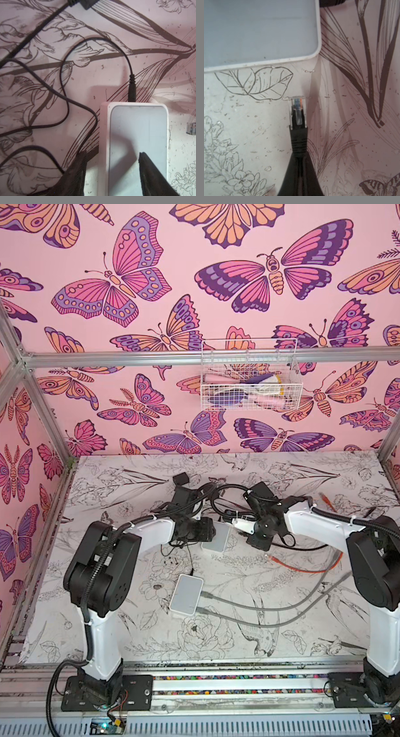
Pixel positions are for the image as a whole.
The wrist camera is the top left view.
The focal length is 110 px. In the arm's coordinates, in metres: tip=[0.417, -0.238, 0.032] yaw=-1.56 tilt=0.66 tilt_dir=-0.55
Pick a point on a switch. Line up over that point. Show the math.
Switch: pixel (137, 132)
Where the gripper would land: (111, 159)
Gap right in the image ≈ 0.023 m
Gap up in the image ≈ 0.019 m
Image right, in the arm's axes = (cos(yaw), sin(yaw)) = (cos(-1.56), sin(-1.56)) = (0.011, -1.000)
Image up, in the arm's axes = (-sin(yaw), cos(yaw)) = (1.000, 0.011)
Move = gap right × image right + gap up × image up = 0.023 × (0.011, -1.000) + 0.019 × (1.000, 0.011) = (0.019, -0.023) m
Goal = tip + move = (0.417, -0.238) + (0.019, -0.023) = (0.436, -0.261) m
Distance to move = √(0.019² + (-0.023)²) = 0.030 m
Lined up to begin with (within 0.02 m)? 0.030 ≥ 0.02, so no
